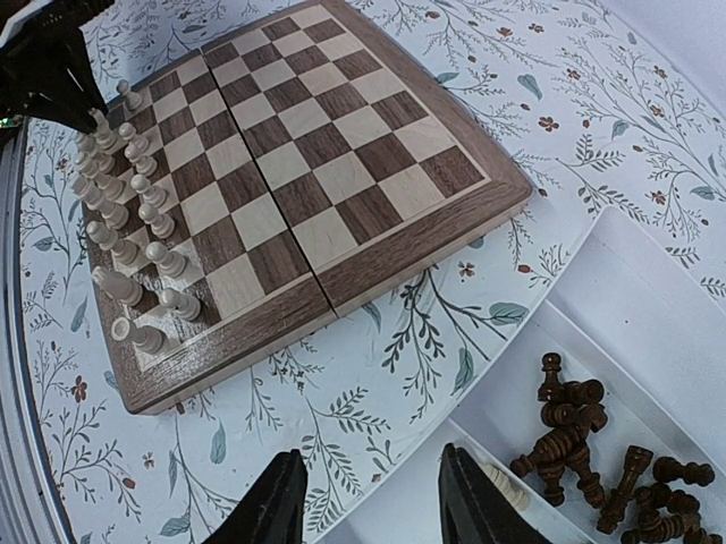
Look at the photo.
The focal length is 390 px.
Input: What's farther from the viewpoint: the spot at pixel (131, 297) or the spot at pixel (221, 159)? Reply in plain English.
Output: Of the spot at pixel (131, 297) and the spot at pixel (221, 159), the camera is farther from the spot at pixel (221, 159).
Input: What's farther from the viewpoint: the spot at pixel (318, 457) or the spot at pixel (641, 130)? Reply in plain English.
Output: Of the spot at pixel (318, 457) and the spot at pixel (641, 130), the camera is farther from the spot at pixel (641, 130).
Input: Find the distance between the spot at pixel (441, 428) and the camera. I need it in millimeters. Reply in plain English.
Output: The spot at pixel (441, 428) is at a depth of 200 millimetres.
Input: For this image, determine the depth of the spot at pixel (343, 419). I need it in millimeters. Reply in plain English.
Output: The picture puts the spot at pixel (343, 419) at a depth of 207 millimetres.
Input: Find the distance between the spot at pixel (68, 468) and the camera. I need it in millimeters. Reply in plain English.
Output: Measured from the camera, the spot at pixel (68, 468) is 201 millimetres away.
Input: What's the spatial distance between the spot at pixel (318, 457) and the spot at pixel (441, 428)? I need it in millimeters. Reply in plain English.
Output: Taking depth into account, the spot at pixel (318, 457) and the spot at pixel (441, 428) are 71 millimetres apart.
